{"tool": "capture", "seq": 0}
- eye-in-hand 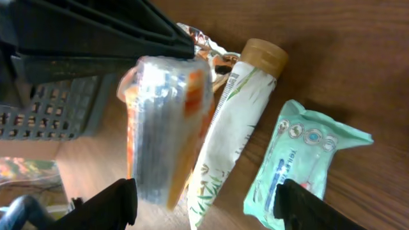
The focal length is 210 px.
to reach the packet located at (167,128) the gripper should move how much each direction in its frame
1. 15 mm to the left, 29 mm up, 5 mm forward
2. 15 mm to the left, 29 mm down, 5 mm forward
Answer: 1
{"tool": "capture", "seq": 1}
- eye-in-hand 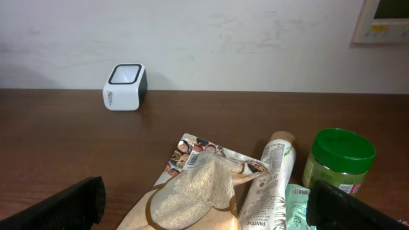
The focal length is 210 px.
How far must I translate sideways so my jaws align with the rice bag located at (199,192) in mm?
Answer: 6 mm to the left.
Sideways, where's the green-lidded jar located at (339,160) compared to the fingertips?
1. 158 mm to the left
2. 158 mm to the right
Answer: 2
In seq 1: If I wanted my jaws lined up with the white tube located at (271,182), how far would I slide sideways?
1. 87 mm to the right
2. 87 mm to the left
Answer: 1
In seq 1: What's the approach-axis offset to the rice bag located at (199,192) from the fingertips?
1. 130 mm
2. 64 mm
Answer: 1
